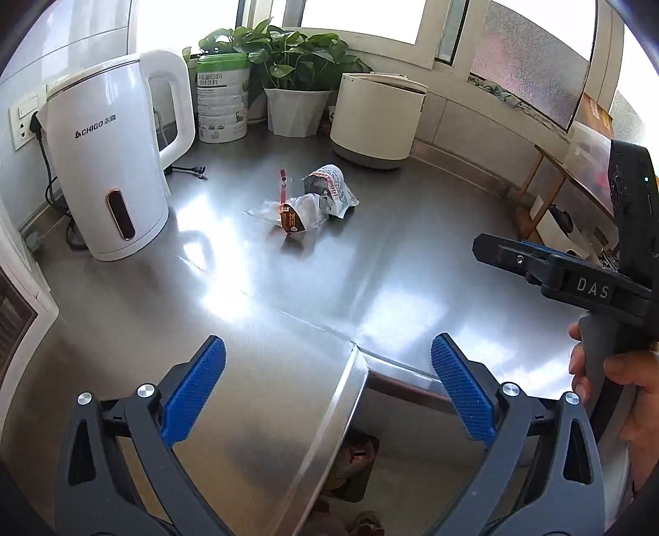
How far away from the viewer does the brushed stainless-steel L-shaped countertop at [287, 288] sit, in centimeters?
around 27 centimeters
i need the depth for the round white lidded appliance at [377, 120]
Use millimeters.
around 409 millimeters
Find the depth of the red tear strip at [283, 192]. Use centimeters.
around 31 centimeters
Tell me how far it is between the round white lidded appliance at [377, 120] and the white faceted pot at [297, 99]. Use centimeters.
around 20 centimeters
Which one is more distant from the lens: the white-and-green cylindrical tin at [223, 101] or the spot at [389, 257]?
the white-and-green cylindrical tin at [223, 101]
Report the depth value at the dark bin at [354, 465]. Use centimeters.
around 49 centimeters
